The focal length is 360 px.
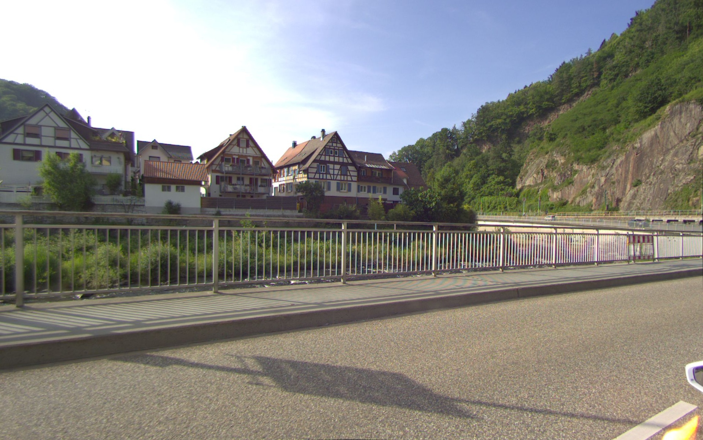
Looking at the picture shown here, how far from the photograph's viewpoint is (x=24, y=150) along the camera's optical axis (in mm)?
40817

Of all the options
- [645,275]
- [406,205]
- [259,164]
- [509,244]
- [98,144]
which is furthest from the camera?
[406,205]

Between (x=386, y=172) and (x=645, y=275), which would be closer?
(x=645, y=275)

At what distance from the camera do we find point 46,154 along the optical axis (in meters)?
37.5

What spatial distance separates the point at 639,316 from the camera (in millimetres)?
6086

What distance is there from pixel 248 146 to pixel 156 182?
47.2 feet

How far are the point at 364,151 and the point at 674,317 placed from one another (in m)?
59.1

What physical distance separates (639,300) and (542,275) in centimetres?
199

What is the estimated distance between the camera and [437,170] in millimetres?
65318

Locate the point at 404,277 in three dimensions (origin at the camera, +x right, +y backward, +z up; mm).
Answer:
(1098, -7964, -1167)

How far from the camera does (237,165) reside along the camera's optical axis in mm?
51655

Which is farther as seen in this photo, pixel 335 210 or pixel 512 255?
pixel 335 210

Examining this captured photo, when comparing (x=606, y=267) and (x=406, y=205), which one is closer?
(x=606, y=267)

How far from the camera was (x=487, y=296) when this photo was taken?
7058 millimetres

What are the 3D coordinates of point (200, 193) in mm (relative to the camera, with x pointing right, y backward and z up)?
(-19485, -45724, 3576)

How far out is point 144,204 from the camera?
1696 inches

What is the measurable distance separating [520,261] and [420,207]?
48.0m

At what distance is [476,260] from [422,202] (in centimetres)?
4974

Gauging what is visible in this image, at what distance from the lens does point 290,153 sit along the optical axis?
6409cm

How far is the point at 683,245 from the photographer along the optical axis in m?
16.0

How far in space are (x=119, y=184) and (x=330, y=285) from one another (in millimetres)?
48611

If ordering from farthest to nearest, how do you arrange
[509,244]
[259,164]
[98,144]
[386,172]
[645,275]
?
[386,172]
[259,164]
[98,144]
[645,275]
[509,244]

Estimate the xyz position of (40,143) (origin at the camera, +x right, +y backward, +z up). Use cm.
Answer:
(-3596, -4131, 874)
